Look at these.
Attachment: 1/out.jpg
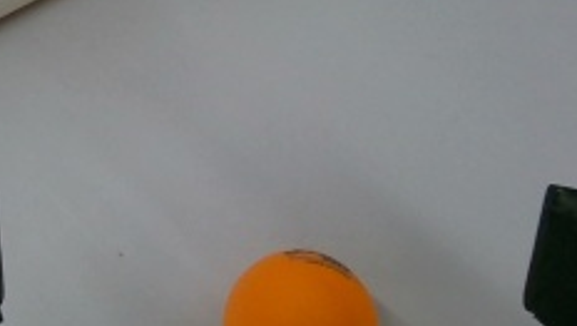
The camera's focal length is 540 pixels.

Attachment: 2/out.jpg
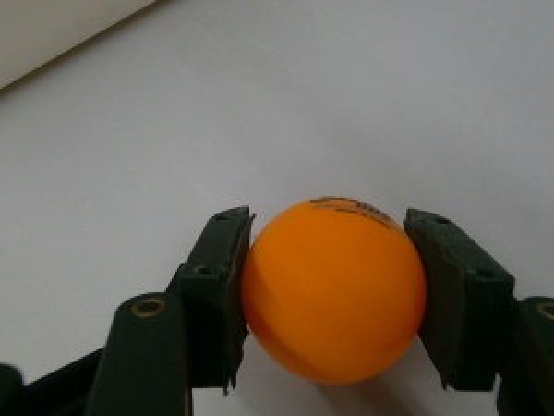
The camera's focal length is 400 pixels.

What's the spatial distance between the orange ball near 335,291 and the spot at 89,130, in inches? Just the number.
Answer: 5.6
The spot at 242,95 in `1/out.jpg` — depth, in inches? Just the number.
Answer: 8.7
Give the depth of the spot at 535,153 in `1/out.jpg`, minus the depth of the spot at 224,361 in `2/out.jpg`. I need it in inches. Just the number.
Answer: 5.7
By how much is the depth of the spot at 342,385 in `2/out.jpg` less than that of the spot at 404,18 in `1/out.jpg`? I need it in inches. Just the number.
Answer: 5.8
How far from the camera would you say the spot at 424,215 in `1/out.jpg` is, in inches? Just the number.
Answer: 7.6
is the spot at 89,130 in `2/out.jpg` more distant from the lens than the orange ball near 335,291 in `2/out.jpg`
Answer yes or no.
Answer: Yes
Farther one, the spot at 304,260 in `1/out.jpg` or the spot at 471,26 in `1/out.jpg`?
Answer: spot at 471,26 in `1/out.jpg`
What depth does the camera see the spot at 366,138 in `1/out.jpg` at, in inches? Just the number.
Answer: 8.3
